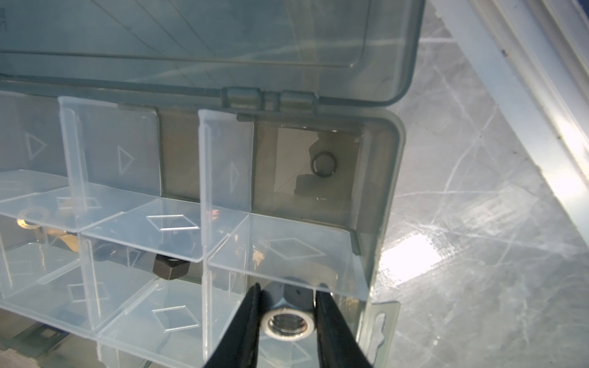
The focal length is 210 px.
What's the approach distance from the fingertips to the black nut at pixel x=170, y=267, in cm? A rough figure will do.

approximately 4 centimetres

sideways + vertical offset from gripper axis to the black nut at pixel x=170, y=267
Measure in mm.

80 millimetres left, then 28 millimetres down

